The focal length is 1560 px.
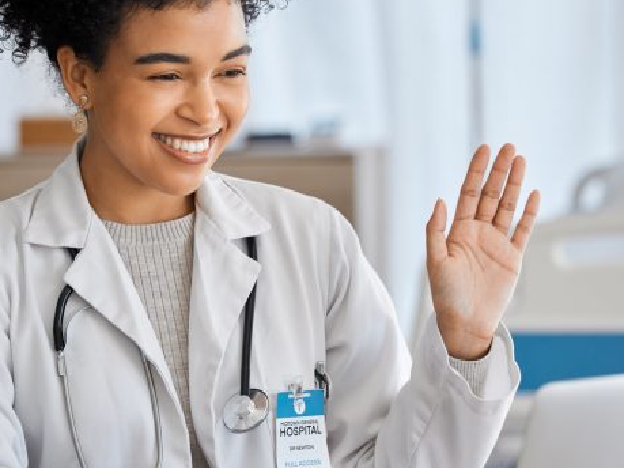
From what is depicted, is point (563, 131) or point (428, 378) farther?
point (563, 131)

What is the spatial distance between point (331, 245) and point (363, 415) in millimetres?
205

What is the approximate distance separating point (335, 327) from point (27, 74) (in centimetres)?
375

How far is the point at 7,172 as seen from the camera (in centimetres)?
476

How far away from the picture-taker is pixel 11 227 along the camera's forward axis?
1.72 m

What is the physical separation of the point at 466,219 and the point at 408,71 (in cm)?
375

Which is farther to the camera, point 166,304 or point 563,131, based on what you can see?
point 563,131

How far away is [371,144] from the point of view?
510cm

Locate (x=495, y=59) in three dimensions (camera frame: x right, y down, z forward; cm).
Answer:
(61, -58, 524)

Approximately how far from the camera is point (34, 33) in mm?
1810

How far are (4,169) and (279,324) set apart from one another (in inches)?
124

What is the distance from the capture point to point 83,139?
185cm

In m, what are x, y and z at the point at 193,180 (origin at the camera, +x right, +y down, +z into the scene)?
(-0.13, -0.06, 1.72)

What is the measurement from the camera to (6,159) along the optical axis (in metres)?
4.73

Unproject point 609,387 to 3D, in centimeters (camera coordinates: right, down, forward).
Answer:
(21, 11, 112)

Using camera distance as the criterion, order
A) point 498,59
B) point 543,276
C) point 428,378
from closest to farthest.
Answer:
1. point 428,378
2. point 543,276
3. point 498,59

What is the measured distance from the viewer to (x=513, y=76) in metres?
5.25

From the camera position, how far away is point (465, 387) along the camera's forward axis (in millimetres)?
1566

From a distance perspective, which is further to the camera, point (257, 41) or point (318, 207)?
point (257, 41)

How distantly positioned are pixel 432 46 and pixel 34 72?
138 centimetres

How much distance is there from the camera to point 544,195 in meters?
5.39

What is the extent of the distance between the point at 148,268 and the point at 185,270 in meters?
0.04

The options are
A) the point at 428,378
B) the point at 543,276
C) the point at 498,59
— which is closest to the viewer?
the point at 428,378
